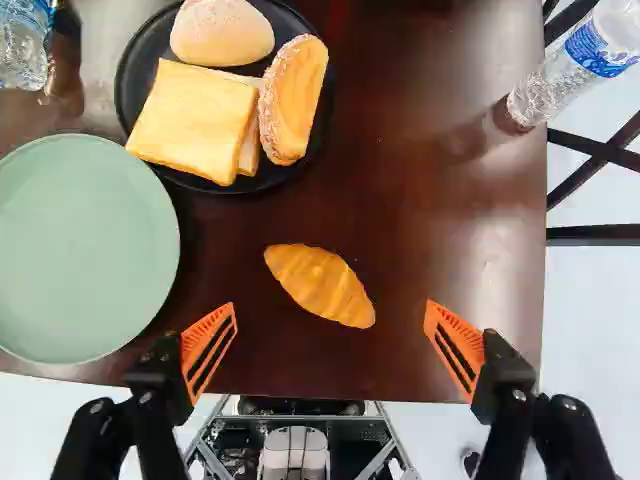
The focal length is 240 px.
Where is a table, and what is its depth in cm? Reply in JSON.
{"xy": [440, 59], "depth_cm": 31.4}
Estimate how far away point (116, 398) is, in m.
0.949
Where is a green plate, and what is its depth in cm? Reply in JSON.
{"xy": [86, 251], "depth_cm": 26.9}
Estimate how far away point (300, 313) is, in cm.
28.7
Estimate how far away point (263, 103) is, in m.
0.239
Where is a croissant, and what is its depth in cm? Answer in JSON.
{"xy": [320, 284], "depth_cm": 24.6}
